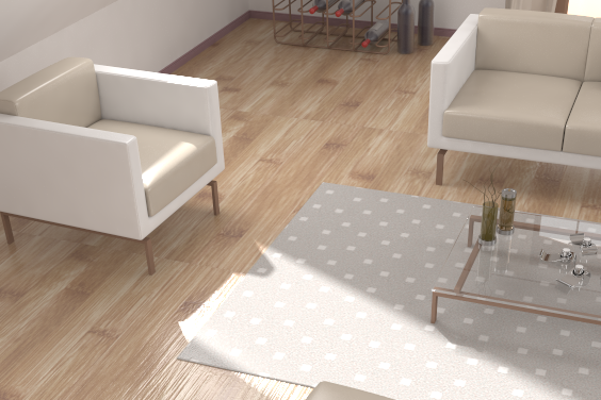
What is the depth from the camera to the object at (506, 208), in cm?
393.3
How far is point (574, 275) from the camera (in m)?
3.618
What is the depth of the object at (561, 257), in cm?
377.5
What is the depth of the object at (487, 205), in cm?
381.5
